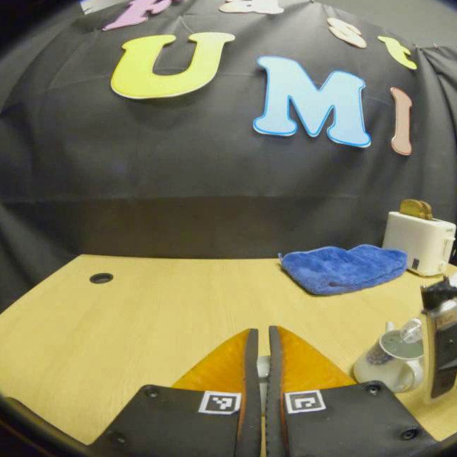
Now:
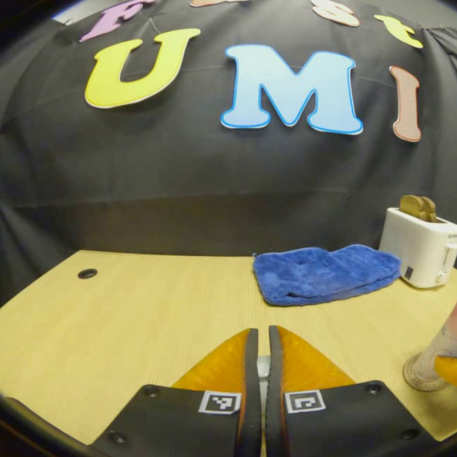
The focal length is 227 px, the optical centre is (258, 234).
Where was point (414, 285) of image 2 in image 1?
[421, 274]
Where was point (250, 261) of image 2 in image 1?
[275, 261]
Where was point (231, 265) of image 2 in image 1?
[257, 265]
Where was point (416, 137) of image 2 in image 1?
[408, 151]
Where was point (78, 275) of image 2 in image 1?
[90, 279]
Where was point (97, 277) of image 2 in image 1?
[114, 281]
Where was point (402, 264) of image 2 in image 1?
[408, 258]
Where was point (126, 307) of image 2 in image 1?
[167, 309]
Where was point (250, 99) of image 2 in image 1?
[280, 109]
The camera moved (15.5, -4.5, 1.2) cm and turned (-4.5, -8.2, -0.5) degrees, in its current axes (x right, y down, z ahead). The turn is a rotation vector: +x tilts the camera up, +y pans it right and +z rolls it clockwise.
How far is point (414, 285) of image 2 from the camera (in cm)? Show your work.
Same point in image 1: (421, 274)
Lens distortion: too large to triangulate
Depth by eye: about 44.6 cm
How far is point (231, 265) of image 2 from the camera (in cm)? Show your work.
Same point in image 1: (257, 265)
Lens distortion: too large to triangulate
Depth by eye: about 59.5 cm
